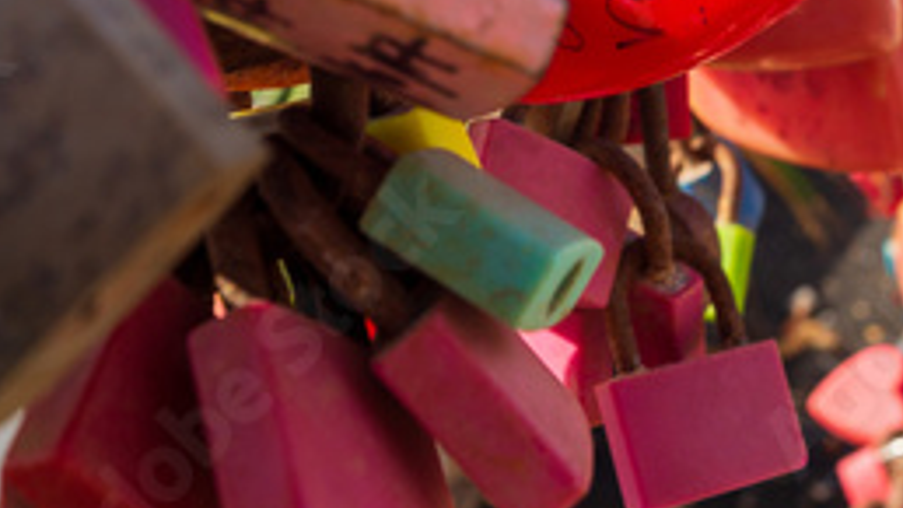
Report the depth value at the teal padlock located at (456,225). ~16.3 centimeters
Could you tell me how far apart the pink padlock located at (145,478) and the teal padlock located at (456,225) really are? ~3.7 centimeters
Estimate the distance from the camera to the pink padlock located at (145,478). ~15.8 centimeters
